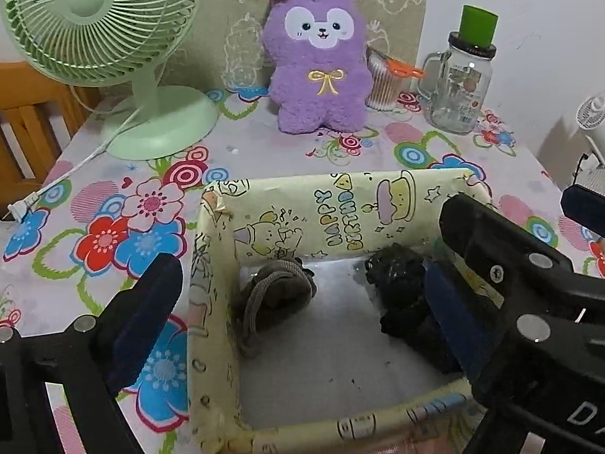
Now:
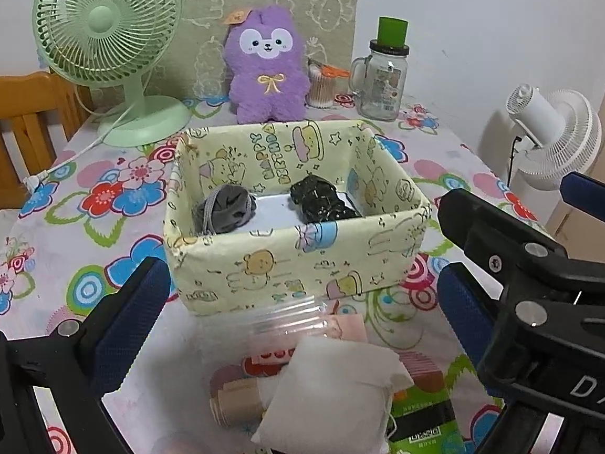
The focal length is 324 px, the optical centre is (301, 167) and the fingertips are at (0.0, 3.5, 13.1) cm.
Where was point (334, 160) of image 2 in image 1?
[424, 219]
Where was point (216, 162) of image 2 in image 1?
[260, 226]
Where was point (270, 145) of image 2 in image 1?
[342, 205]
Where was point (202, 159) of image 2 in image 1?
[238, 222]
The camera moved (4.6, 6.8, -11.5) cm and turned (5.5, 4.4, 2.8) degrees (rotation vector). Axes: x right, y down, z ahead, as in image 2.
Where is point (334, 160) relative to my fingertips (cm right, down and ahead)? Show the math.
Match in image 1: (424, 219)
Lens distortion: small
Corrected for the turn = (424, 219) rotated by (-5.5, -4.4, -2.8) degrees = (401, 244)
Parallax in y = 244 - 160 = 84 px
Pixels from centre = 244 - 167 = 77 px
Depth = (focal length * move down - pixels from centre * move ahead) / parallax = (324 * 6.8 - 77 * (-11.5)) / 84 = (2203.2 - (-885.5)) / 84 = 3088.7 / 84 = 36.8 cm
Right of the camera = (x - centre x) * depth / focal length = (334 - 301) * 36.8 / 324 = 3.7 cm
Down from the camera = (y - centre y) * depth / focal length = (160 - 167) * 36.8 / 324 = -0.8 cm
Offset = (right, down, depth) - fingertips = (3.7, -0.8, 36.8) - (0.0, 3.5, 13.1) = (3.7, -4.3, 23.7) cm
Is that point where the fingertips would close? no
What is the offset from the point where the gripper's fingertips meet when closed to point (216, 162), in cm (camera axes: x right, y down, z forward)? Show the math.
Match in image 1: (260, 226)
Lens distortion: small
Corrected for the turn = (260, 226) rotated by (-5.5, -4.4, -2.8) degrees = (237, 262)
Parallax in y = 262 - 162 = 100 px
Pixels from centre = 262 - 167 = 95 px
Depth = (focal length * move down - pixels from centre * move ahead) / parallax = (324 * 6.8 - 95 * (-11.5)) / 100 = (2203.2 - (-1092.5)) / 100 = 3295.7 / 100 = 33.0 cm
Right of the camera ~ -8.8 cm
Down from the camera ~ -0.6 cm
Offset = (right, down, depth) - fingertips = (-8.8, -0.6, 33.0) - (0.0, 3.5, 13.1) = (-8.8, -4.1, 19.9) cm
Is that point where the fingertips would close? no
